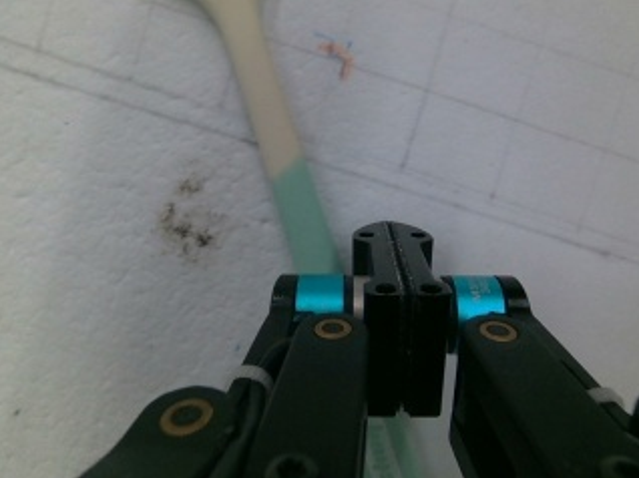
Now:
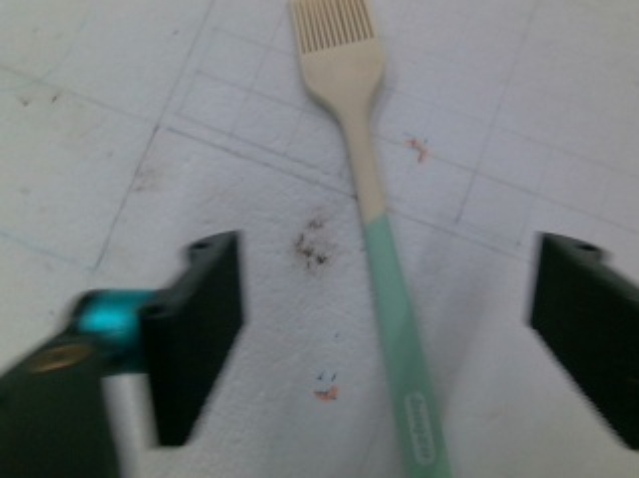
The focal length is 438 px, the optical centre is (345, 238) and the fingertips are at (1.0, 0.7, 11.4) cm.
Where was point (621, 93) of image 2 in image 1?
out of view
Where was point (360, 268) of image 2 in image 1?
[264, 248]
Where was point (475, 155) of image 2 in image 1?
[425, 64]
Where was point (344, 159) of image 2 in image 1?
[226, 81]
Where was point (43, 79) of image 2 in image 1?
out of view
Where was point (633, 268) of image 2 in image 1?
out of view
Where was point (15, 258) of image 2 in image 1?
out of view
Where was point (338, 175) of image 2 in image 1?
[218, 108]
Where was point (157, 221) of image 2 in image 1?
out of view
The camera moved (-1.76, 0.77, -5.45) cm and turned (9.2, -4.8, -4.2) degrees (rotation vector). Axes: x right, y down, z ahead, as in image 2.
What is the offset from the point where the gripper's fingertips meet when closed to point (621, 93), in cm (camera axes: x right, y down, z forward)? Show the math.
Same point in image 1: out of view, so can't triangulate
Depth by eye ≈ 16.5 cm
Right of the camera = (x - centre x) * depth / focal length = (621 - 345) * 16.5 / 438 = 10.4 cm
Down from the camera = (y - centre y) * depth / focal length = (93 - 238) * 16.5 / 438 = -5.5 cm
From the fingertips = (right, down, depth) - fingertips = (10.4, -5.5, 16.5) - (1.0, 0.7, 11.4) = (9.4, -6.2, 5.1) cm
Between the fingers? no
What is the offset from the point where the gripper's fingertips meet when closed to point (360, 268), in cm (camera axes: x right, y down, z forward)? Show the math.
Same point in image 1: (264, 248)
Lens distortion: small
With the camera's turn undone = (264, 248) rotated by (-9.2, 4.8, 4.2) degrees = (297, 314)
Parallax in x = 297 - 360 = -63 px
Pixels from centre = 297 - 345 = -48 px
Depth = (focal length * move right - pixels from centre * move ahead) / parallax = (438 * (-1.76) - (-48) * (-5.45)) / (-63) = (-770.88 - 261.6) / (-63) = -1032.48 / (-63) = 16.4 cm
Right of the camera = (x - centre x) * depth / focal length = (360 - 345) * 16.4 / 438 = 0.6 cm
Down from the camera = (y - centre y) * depth / focal length = (268 - 238) * 16.4 / 438 = 1.1 cm
From the fingertips = (right, down, depth) - fingertips = (0.6, 1.1, 16.4) - (1.0, 0.7, 11.4) = (-0.4, 0.4, 5.0) cm
Between the fingers? no
